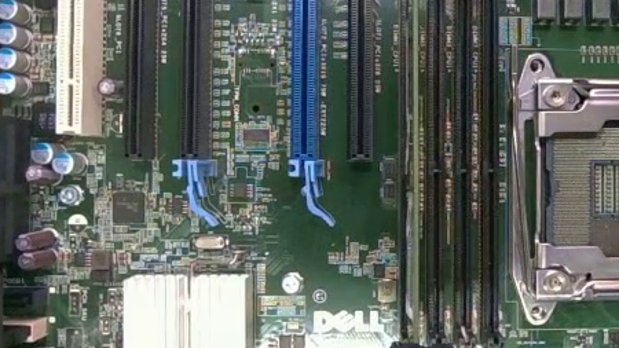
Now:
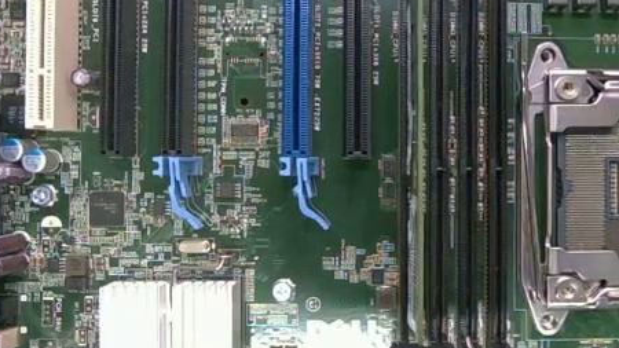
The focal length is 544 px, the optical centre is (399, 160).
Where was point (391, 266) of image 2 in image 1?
[392, 260]
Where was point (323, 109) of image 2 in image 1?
[329, 115]
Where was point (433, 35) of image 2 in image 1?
[431, 47]
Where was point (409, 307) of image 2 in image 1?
[407, 298]
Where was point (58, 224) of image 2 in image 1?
[84, 222]
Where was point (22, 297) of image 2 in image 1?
[51, 289]
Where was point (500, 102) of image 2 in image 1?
[492, 109]
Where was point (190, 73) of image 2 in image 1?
[206, 82]
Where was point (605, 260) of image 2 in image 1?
[591, 255]
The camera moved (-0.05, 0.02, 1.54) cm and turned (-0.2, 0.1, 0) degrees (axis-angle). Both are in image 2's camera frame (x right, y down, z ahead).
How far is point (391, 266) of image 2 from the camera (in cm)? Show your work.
Match in image 1: (392, 260)
Lens distortion: small
Corrected for the turn = (392, 260) rotated by (0.2, -0.1, 0) degrees = (391, 258)
Shift in y = 258 − 266 = -8 px, too small to triangulate
Depth ≈ 19.2 cm
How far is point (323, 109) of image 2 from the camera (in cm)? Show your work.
Match in image 1: (329, 115)
Lens distortion: small
Corrected for the turn = (329, 115) rotated by (0.2, -0.1, 0) degrees = (328, 113)
Shift in x = 328 − 323 = 5 px, too small to triangulate
Depth ≈ 19.2 cm
